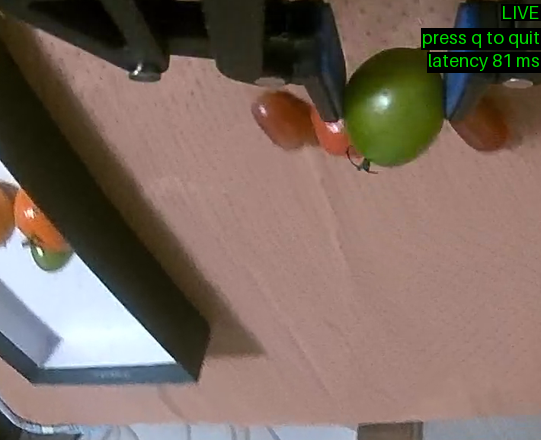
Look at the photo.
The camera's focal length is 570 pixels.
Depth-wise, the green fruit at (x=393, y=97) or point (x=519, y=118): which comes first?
The green fruit at (x=393, y=97).
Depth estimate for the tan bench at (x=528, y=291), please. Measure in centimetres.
28.4 centimetres.
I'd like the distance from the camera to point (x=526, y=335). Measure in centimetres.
31.4 centimetres.
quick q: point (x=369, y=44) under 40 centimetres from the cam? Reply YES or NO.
YES.
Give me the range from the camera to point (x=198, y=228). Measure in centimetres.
30.4 centimetres.
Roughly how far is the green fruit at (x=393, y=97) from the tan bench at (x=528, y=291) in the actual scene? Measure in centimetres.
19.3 centimetres.
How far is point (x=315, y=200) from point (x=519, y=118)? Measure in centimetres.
10.3 centimetres.
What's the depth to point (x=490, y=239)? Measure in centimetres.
26.3 centimetres.
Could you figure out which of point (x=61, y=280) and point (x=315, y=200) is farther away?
Point (x=61, y=280).
